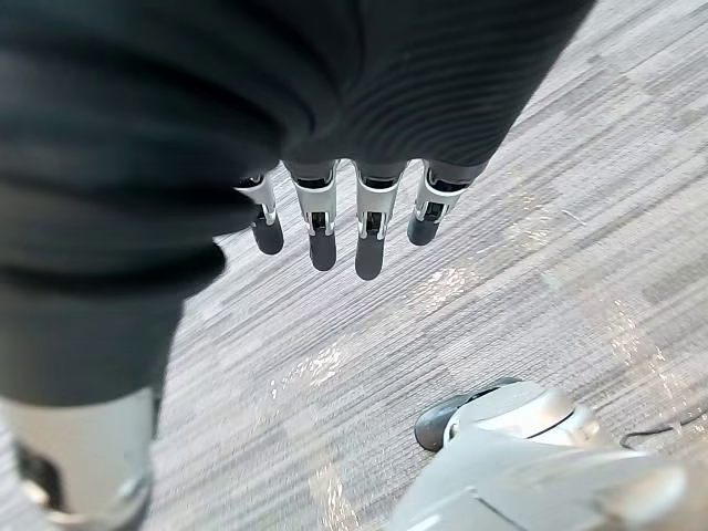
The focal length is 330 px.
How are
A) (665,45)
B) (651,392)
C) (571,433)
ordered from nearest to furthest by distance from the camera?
(571,433), (651,392), (665,45)

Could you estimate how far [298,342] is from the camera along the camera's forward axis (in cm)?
61.1

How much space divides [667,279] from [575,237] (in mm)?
136

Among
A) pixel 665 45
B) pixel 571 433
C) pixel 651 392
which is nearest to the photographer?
pixel 571 433

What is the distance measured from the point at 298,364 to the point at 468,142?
569 mm

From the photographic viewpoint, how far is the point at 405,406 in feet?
1.766

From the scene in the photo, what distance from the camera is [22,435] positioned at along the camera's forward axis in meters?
0.072

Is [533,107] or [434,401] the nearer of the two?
[434,401]

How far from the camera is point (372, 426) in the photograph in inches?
21.40

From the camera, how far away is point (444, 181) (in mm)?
126

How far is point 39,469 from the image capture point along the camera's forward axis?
75 mm

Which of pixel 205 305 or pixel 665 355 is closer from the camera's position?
pixel 665 355

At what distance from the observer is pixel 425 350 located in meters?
0.552

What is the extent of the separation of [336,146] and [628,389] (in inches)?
23.26

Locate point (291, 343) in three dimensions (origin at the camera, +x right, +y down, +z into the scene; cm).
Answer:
(-10.0, 11.8, 61.4)

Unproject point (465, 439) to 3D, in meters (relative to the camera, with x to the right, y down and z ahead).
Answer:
(0.095, 0.127, 0.264)

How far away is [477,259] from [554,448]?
388 mm

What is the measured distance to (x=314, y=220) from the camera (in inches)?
6.02

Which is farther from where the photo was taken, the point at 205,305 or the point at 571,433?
the point at 205,305

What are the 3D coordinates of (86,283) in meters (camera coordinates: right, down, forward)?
(-0.038, 0.001, 0.048)

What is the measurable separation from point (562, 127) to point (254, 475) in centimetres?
81.5

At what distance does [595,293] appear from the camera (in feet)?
1.663

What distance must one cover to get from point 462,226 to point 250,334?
1.454ft
